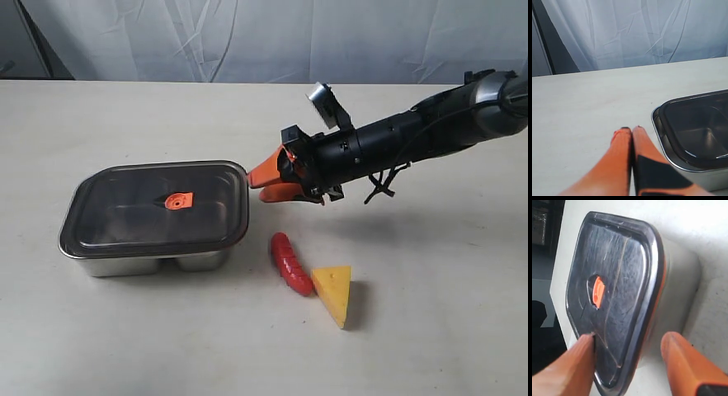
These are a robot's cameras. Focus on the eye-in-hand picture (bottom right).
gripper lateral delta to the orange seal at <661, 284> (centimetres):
right 2.1
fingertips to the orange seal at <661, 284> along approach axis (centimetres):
3.4
